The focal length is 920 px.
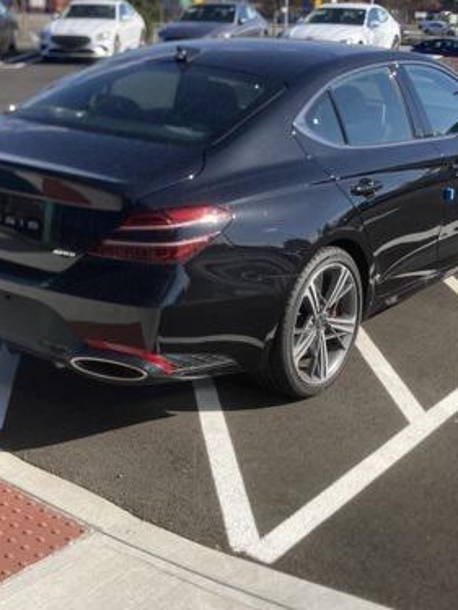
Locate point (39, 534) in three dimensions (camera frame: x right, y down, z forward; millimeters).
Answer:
(-663, 803, 3222)

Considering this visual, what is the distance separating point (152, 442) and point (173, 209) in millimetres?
1051

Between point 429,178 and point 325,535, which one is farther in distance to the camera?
point 429,178

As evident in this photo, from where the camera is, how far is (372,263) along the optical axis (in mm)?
4448

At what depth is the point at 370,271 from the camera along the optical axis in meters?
4.46

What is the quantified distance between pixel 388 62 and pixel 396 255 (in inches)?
40.6

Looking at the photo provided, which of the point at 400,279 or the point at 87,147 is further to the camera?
the point at 400,279

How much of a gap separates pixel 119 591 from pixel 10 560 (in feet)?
1.38

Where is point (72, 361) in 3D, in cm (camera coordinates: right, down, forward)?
(-62, 22, 361)

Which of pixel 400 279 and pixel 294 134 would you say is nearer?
pixel 294 134

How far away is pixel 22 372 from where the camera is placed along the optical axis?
453 centimetres

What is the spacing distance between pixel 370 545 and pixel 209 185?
1.48 m

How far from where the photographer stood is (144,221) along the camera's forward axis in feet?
11.3

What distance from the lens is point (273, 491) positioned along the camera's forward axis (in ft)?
11.7

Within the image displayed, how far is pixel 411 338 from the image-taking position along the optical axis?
510 centimetres

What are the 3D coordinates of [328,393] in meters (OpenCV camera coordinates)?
(0.48, 0.42, 4.40)

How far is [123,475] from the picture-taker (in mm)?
3644

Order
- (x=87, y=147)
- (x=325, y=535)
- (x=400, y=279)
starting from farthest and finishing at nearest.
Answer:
1. (x=400, y=279)
2. (x=87, y=147)
3. (x=325, y=535)

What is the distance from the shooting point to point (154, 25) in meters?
46.9

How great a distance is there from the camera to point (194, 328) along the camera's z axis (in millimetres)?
3582

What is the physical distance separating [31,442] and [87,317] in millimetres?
710

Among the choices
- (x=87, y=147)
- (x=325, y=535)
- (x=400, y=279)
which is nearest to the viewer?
(x=325, y=535)

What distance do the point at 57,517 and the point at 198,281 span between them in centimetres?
101
